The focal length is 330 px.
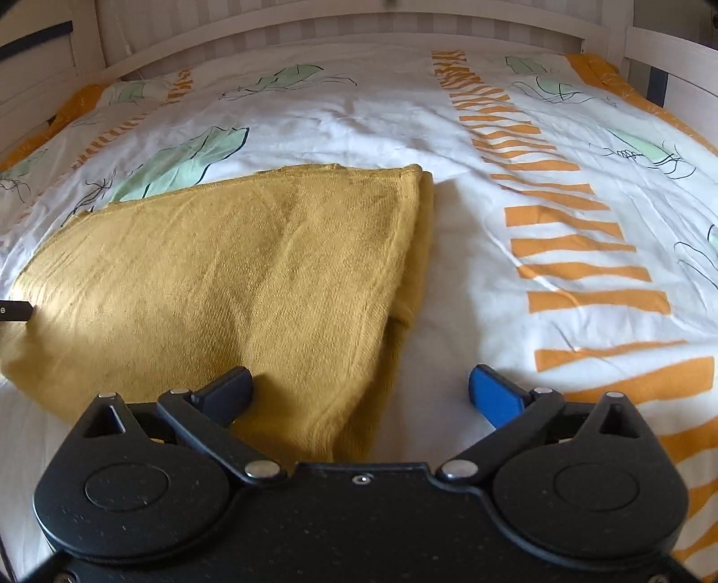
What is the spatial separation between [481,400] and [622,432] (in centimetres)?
5.4

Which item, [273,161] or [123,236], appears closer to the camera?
[123,236]

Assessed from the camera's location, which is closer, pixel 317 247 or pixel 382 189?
pixel 317 247

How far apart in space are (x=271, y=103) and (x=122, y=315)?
1.603 ft

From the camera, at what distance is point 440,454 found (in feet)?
0.348

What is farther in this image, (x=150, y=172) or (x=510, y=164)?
(x=150, y=172)

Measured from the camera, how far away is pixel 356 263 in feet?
0.545

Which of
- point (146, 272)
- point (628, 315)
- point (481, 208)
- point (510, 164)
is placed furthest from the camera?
point (510, 164)

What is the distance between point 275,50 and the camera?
2.602 feet

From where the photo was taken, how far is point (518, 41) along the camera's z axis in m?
0.731

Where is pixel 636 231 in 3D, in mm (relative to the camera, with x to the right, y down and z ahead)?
(201, -45, 182)

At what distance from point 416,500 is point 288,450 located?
6.9 centimetres

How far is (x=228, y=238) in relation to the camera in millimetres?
194

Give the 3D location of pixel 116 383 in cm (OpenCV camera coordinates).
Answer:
(-12.3, 4.5, 13.0)

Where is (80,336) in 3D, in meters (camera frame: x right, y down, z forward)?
(-0.182, 0.028, 0.157)

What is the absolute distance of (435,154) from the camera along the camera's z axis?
0.267 meters

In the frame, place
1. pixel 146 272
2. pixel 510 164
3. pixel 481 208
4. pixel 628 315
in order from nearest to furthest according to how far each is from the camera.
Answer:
pixel 628 315 < pixel 146 272 < pixel 481 208 < pixel 510 164

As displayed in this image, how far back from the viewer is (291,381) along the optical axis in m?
0.129

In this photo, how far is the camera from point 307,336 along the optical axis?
0.474 ft

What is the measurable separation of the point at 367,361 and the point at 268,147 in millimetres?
294

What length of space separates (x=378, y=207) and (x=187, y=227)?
0.135 metres

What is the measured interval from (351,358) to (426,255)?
73 mm

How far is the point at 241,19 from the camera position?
738 mm
